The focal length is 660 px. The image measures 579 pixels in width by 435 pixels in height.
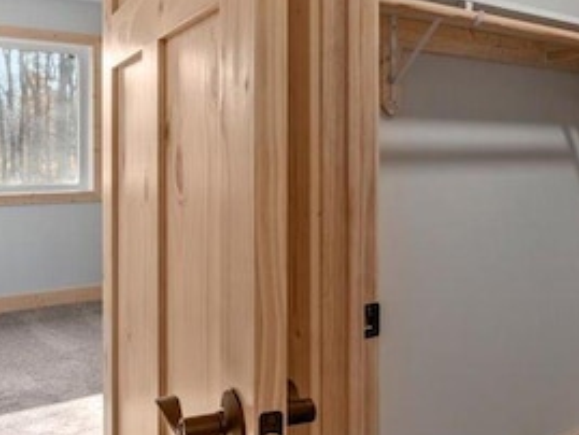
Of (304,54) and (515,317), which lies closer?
(304,54)

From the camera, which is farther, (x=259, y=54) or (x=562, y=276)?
(x=562, y=276)

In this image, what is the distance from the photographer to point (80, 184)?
5467 millimetres

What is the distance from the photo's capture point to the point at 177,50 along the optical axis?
958 millimetres

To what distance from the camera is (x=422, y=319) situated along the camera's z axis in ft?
7.03

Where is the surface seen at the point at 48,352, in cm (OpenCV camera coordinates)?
(-146, 79, 409)

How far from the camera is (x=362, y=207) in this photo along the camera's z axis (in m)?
1.03

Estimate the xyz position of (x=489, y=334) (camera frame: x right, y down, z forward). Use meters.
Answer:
(0.70, 0.40, 2.34)

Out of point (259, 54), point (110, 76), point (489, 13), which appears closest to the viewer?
point (259, 54)

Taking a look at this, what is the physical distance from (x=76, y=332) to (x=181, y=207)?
3836mm

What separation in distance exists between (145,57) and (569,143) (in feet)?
6.54

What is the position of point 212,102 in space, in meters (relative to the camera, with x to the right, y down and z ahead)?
(-0.10, -0.15, 0.81)

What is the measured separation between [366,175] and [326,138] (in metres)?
0.14

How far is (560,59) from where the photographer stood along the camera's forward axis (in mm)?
2438

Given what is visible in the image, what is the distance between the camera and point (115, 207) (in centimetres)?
145

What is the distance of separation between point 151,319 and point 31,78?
4594 mm

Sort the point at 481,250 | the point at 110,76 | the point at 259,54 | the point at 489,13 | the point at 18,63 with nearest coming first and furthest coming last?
the point at 259,54, the point at 110,76, the point at 489,13, the point at 481,250, the point at 18,63

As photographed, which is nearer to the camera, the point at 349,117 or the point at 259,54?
the point at 259,54

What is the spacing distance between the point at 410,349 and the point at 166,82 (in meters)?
1.39

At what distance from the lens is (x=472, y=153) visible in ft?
7.29

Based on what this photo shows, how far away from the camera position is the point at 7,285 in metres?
5.06

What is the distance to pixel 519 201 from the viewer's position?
2.39m

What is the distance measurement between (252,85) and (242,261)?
0.19 meters
